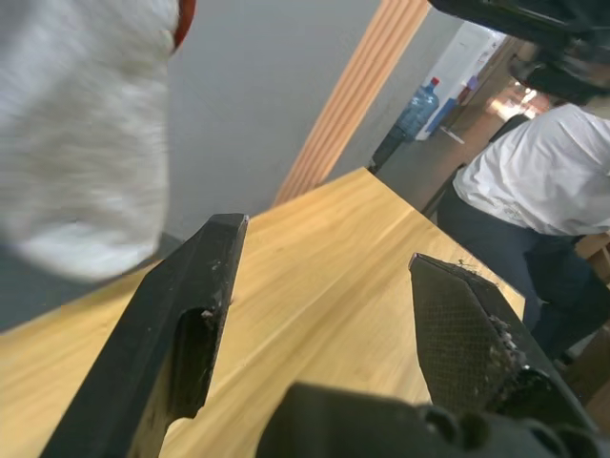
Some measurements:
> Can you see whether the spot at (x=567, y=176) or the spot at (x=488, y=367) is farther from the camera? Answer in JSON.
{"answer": "spot at (x=567, y=176)"}
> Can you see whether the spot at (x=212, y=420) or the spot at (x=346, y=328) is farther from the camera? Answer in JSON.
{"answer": "spot at (x=346, y=328)"}
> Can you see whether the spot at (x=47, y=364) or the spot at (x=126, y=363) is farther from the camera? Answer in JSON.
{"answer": "spot at (x=47, y=364)"}
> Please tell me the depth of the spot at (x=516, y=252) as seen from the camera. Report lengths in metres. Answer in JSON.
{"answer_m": 0.893}
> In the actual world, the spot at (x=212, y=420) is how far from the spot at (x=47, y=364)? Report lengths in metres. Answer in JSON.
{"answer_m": 0.096}
